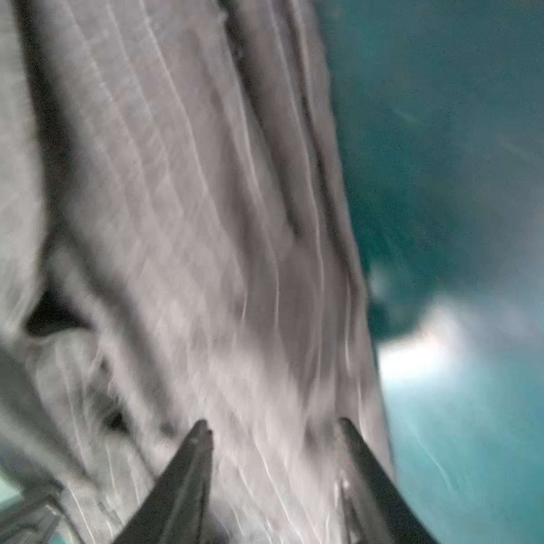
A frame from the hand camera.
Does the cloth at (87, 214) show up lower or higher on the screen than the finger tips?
higher

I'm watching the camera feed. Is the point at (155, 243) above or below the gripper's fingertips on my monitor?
above

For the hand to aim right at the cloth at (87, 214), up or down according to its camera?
up

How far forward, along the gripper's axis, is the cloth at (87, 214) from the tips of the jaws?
~3.9 centimetres

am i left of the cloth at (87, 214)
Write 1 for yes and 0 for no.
0

